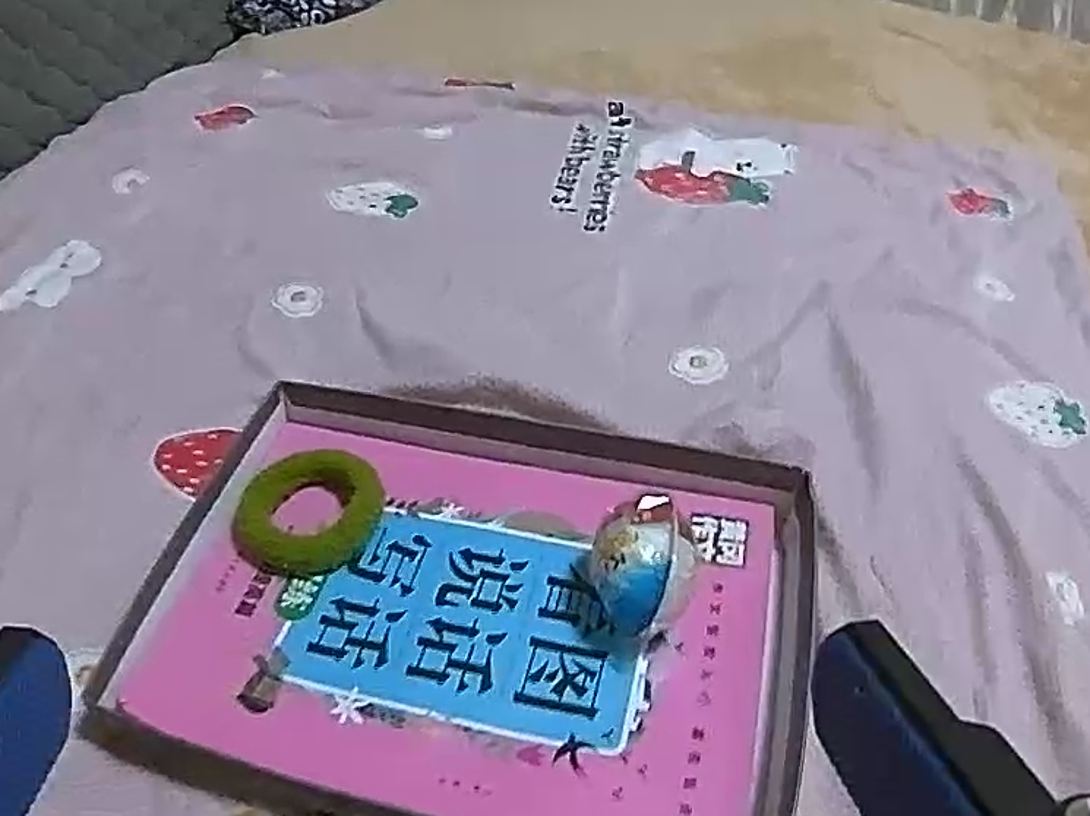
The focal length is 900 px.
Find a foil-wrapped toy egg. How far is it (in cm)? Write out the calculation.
Location: (638, 568)
Endpoints: (592, 590), (689, 541)
Apparent size = sqrt((689 - 592)^2 + (590 - 541)^2) = 109 px
Actual size ≈ 4.9 cm
Distance = focal length * actual size / apparent size = 900 * 4.9 / 109 = 40.5 cm
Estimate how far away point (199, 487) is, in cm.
49.8
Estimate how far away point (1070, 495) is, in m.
0.443
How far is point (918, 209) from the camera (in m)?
0.704
